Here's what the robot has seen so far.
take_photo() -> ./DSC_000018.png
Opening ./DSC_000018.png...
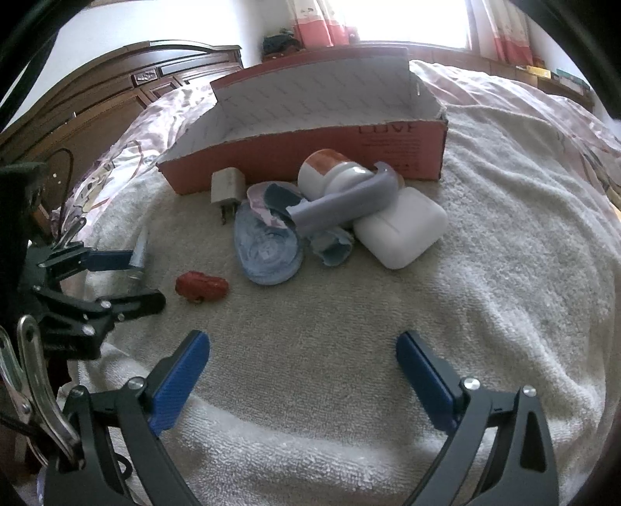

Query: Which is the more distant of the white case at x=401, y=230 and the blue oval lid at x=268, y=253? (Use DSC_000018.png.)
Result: The blue oval lid.
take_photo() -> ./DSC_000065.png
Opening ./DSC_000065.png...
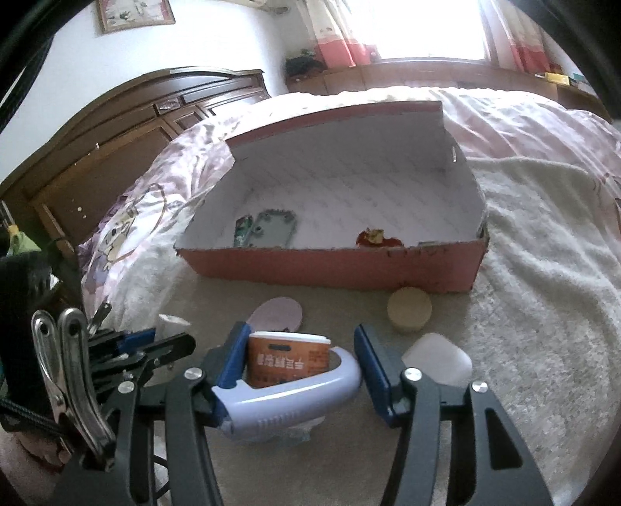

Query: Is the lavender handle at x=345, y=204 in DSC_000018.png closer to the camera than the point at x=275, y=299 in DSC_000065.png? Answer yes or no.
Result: Yes.
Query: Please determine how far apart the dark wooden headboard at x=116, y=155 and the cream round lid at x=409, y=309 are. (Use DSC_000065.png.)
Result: 1.135 meters.
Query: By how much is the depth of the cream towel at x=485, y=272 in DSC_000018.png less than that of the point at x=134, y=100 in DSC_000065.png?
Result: 0.636 meters.
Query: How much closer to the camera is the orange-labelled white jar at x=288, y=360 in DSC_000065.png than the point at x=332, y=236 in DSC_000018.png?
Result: 0.032 meters.
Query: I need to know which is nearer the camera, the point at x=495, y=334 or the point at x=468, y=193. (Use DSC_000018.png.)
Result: The point at x=495, y=334.
